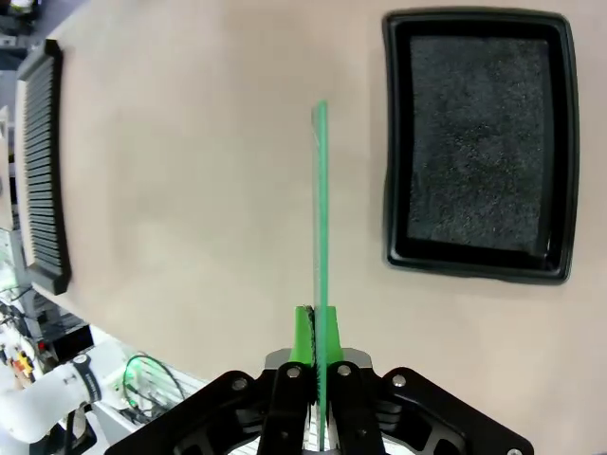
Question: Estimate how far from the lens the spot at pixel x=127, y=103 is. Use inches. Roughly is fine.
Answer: I'd estimate 15 in.

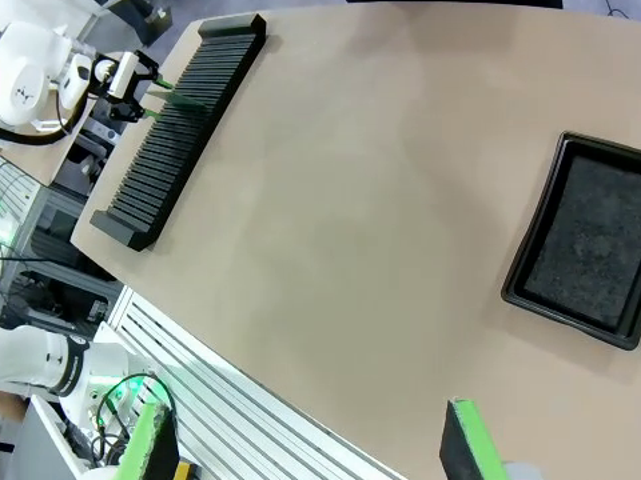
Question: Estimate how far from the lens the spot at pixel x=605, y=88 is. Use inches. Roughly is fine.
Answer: I'd estimate 18 in.

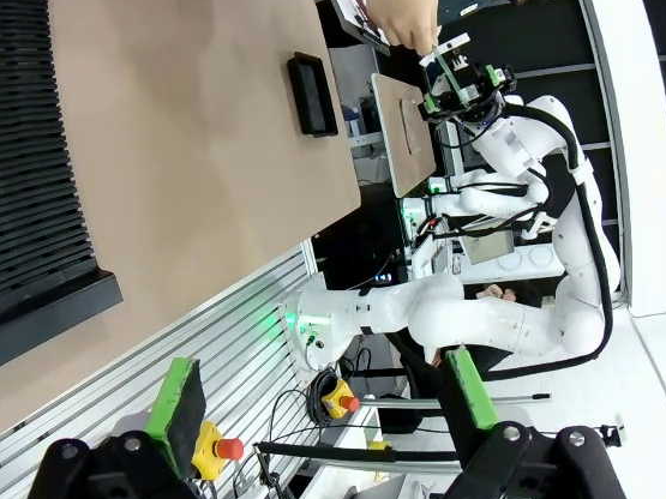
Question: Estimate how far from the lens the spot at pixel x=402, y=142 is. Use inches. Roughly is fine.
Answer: I'd estimate 84 in.

